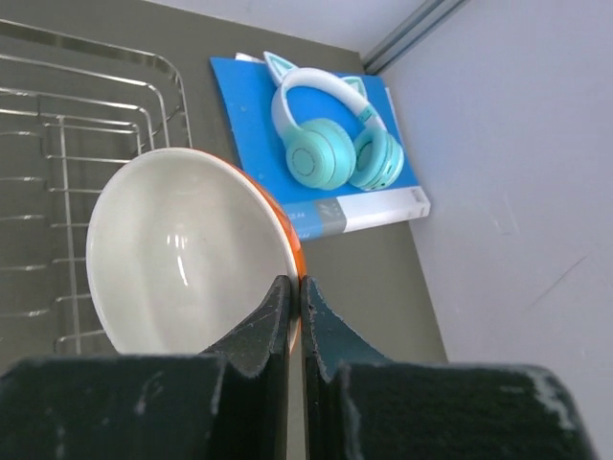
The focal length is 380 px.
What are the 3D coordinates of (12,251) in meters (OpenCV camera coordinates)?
(-0.240, 0.015, 0.303)

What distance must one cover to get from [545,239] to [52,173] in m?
0.56

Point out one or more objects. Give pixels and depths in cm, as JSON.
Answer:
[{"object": "small orange bowl", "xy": [182, 249], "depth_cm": 19.2}]

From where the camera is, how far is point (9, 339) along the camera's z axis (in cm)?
28.8

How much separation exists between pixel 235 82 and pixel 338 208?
0.20 m

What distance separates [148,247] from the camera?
18.8 centimetres

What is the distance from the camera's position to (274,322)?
96 mm

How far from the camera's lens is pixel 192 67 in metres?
0.44

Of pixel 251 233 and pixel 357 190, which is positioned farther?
pixel 357 190

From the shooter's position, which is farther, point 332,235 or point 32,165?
point 332,235

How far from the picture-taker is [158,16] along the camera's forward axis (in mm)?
435

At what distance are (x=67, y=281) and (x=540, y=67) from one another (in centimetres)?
57.6

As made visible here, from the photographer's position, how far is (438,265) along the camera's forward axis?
1.998 ft

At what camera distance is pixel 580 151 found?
441mm

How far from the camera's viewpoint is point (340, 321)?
0.10 metres

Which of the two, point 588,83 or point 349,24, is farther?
point 349,24

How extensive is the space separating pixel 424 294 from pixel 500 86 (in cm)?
31.2

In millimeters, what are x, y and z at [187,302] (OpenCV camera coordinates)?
(-61, 35, 192)
